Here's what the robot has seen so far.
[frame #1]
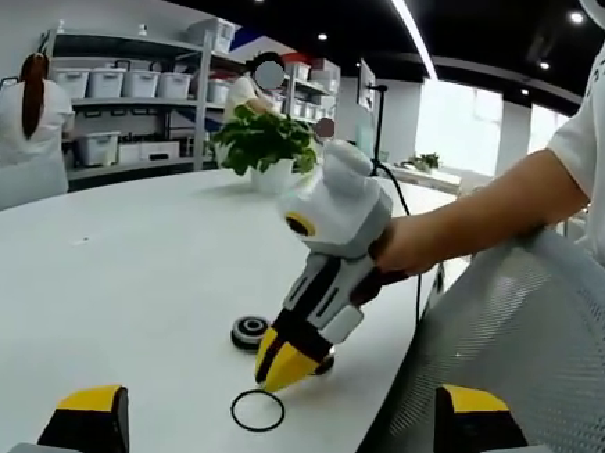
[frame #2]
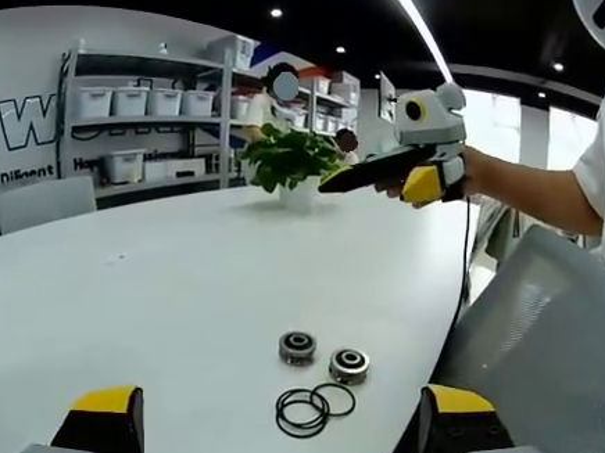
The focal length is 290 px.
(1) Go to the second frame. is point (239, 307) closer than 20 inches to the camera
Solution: Yep
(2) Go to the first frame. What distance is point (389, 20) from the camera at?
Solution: 139.2 inches
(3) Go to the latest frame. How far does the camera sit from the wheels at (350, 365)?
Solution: 10.5 inches
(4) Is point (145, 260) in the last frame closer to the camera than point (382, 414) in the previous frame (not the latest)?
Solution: Nope
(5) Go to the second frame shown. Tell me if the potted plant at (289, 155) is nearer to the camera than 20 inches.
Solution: Nope
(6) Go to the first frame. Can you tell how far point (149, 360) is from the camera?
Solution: 9.1 inches
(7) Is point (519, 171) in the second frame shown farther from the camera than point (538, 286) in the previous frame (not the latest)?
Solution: Yep
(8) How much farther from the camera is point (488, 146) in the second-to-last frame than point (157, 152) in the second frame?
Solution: 80.1 inches
